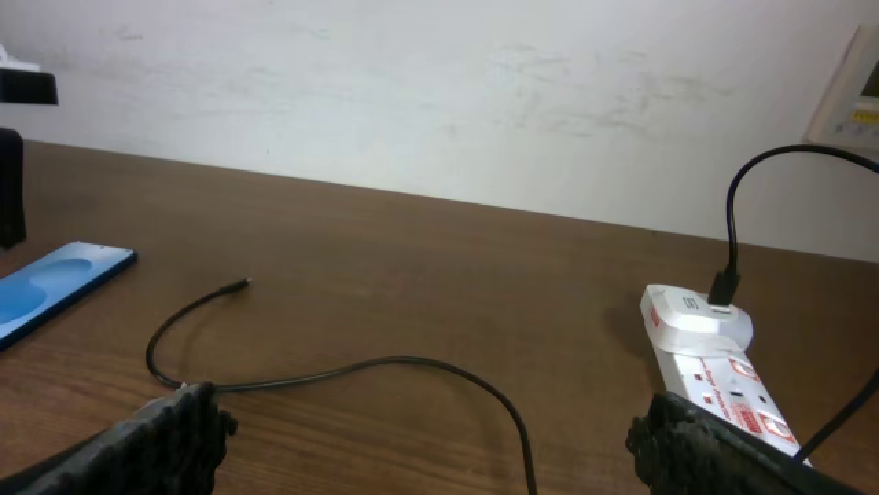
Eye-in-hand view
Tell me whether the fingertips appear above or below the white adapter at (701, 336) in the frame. below
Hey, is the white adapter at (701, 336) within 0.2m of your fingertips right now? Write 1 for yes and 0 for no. 0
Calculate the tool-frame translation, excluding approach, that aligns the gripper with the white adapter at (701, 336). right: 0.197m / down: 0.128m
